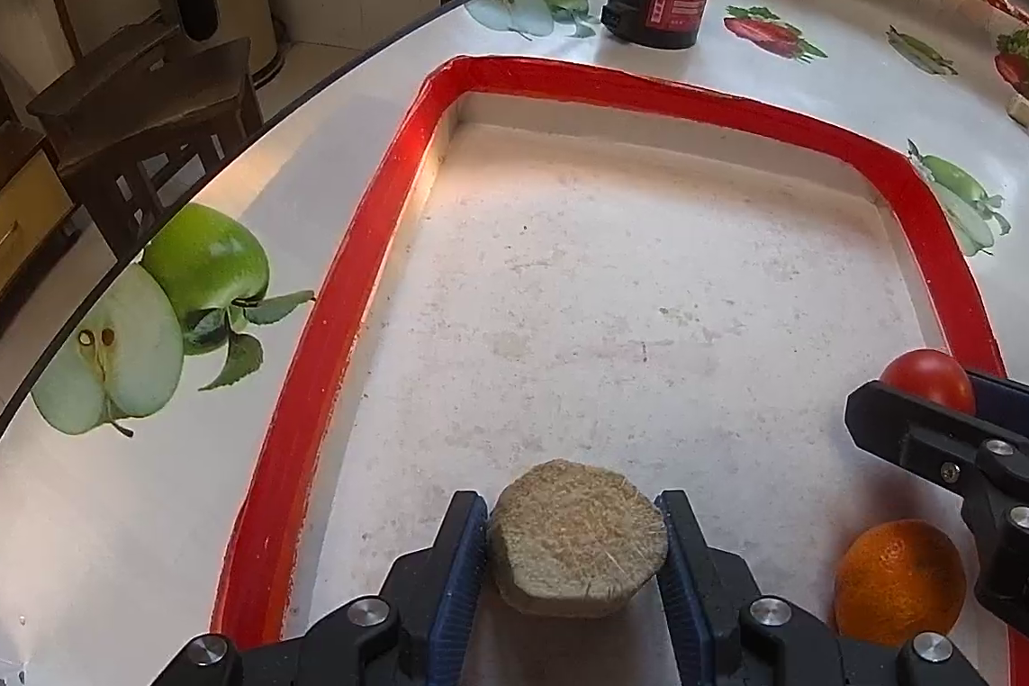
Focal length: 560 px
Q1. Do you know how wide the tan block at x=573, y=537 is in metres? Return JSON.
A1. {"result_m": 0.035}

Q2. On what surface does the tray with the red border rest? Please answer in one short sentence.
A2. The tray rests on a white surface decorated with images of fruit and vegetables.

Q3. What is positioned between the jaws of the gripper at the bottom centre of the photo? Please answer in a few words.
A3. A rough, tan, roundish block

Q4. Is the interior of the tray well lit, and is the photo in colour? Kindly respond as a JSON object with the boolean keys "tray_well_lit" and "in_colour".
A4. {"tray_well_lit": true, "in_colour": true}

